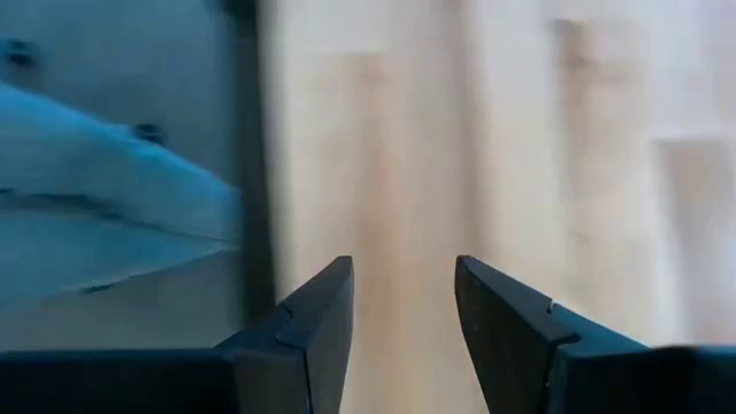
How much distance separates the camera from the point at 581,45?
0.184 m

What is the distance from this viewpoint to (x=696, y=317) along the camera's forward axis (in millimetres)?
177

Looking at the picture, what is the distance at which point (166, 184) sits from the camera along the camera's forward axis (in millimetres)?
148

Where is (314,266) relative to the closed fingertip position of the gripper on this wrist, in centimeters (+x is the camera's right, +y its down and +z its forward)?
(-3.8, 0.8, 5.9)

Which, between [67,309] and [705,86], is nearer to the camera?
[67,309]

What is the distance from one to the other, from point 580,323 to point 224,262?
14.3 centimetres

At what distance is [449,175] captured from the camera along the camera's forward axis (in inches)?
6.89

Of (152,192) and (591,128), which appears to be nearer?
(152,192)

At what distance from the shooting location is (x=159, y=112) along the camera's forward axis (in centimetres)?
16.8

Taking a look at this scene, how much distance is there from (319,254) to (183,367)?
13.4 centimetres

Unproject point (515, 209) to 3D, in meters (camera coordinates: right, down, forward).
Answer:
(0.065, 0.001, 0.176)

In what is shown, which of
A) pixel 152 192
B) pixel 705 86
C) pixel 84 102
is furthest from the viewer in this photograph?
pixel 705 86

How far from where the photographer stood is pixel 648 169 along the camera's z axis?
181mm

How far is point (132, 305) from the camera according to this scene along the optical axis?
0.161m

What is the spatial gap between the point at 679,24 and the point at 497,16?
9.5cm

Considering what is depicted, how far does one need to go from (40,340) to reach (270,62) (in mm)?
157

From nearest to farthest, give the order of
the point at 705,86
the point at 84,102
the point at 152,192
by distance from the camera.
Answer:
the point at 152,192
the point at 84,102
the point at 705,86

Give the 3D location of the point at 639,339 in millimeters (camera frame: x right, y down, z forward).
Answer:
(124, 62, 174)

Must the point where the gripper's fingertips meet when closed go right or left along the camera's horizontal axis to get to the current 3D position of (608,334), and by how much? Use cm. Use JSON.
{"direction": "right", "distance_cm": 2.9}

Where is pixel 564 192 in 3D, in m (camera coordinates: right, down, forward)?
(0.090, -0.007, 0.178)

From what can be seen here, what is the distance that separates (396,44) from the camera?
0.178m

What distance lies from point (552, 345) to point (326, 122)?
0.456ft

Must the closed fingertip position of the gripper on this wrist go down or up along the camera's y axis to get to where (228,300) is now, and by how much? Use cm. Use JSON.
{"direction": "down", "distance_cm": 2.2}

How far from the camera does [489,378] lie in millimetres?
83

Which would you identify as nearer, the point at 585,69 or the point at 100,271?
the point at 100,271

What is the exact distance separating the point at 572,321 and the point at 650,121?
6.53 inches

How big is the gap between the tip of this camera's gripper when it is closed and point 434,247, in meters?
0.065
